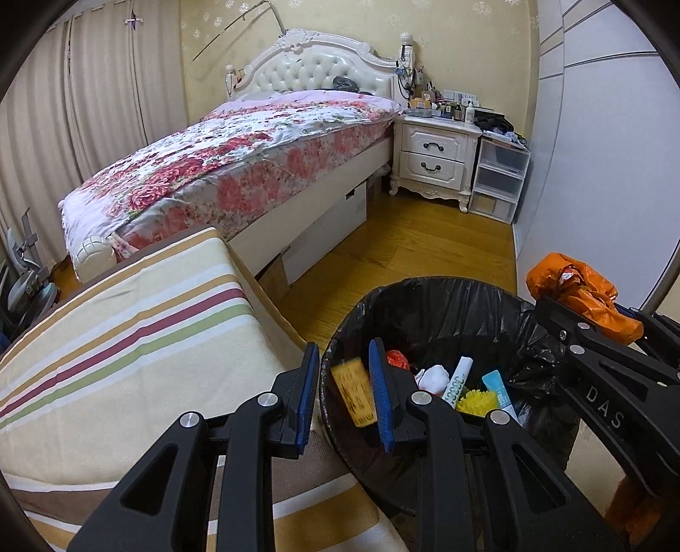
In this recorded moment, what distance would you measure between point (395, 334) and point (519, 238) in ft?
4.40

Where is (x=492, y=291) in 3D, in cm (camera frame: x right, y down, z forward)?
(18.4, 0.7, 28.4)

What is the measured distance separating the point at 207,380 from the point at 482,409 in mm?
261

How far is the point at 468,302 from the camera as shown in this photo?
11.53 inches

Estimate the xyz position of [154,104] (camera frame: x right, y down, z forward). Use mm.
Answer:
(-1986, -1906, 1672)

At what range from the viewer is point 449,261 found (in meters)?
1.17

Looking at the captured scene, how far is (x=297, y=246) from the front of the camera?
1.02 m

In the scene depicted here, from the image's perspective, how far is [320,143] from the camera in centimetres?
84.3

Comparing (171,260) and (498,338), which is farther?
(498,338)

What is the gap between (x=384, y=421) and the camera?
7.3 centimetres

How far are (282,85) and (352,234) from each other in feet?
5.29

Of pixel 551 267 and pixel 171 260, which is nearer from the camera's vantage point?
pixel 551 267

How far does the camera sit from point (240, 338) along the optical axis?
0.531ft

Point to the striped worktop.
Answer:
(119, 340)

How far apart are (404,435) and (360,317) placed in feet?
0.66

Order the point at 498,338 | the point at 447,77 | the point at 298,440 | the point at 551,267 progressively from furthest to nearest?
the point at 447,77 → the point at 498,338 → the point at 551,267 → the point at 298,440

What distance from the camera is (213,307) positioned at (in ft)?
0.60

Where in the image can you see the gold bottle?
[354,397]

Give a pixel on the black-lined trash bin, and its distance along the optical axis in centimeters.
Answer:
(429, 293), 30.0 centimeters

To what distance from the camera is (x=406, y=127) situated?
1318 mm
